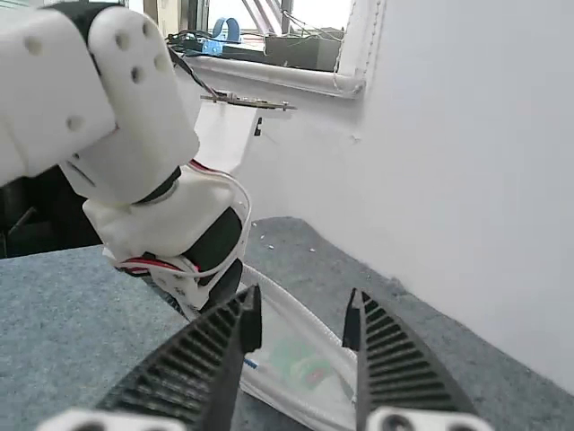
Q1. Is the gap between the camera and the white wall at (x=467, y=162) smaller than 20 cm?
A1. No

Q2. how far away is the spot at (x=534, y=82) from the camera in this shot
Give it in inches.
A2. 15.7 in

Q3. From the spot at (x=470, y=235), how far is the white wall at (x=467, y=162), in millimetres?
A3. 83 mm

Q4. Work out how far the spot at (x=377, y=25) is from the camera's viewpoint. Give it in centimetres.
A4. 55.4 cm

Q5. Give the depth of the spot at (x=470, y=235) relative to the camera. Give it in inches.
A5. 17.9 in

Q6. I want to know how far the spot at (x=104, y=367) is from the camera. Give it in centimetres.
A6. 35.1 cm

